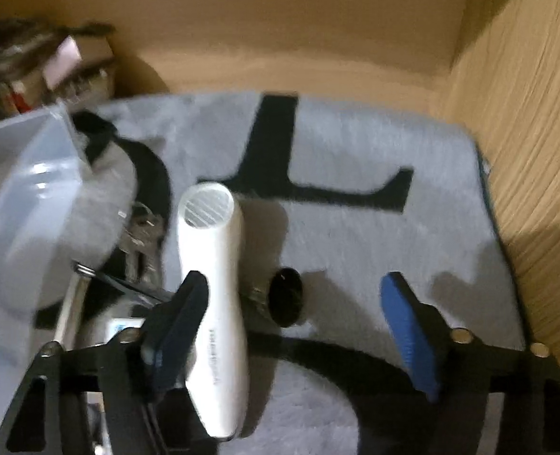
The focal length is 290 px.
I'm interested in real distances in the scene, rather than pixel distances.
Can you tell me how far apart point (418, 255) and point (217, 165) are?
175 millimetres

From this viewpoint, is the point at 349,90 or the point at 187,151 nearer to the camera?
the point at 187,151

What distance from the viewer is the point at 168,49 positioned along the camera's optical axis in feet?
0.996

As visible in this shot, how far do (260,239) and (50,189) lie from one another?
0.219 metres

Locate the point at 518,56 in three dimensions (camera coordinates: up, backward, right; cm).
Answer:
(13.3, -14.4, 19.1)

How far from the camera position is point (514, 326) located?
0.143 m

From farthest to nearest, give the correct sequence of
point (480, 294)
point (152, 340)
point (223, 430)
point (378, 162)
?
point (378, 162) → point (480, 294) → point (223, 430) → point (152, 340)

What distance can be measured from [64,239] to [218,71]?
26.6 cm

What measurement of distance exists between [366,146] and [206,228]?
16.9 cm

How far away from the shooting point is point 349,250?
194 millimetres

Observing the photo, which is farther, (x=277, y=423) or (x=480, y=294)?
(x=480, y=294)

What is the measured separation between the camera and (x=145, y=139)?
265mm

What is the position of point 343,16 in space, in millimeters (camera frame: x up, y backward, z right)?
(230, -256, 68)

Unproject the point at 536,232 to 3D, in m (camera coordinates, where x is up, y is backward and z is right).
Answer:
(-0.008, -0.146, 0.178)

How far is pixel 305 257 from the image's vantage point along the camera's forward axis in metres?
0.191

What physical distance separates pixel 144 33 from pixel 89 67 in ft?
0.277

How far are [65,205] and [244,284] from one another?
18.4 cm

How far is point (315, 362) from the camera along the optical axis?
148mm

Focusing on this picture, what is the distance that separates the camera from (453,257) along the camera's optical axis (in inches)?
7.29

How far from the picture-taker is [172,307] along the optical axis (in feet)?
0.284

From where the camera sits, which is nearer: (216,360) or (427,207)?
(216,360)

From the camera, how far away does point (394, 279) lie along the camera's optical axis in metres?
0.103

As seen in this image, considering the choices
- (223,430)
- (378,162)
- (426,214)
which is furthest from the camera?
(378,162)
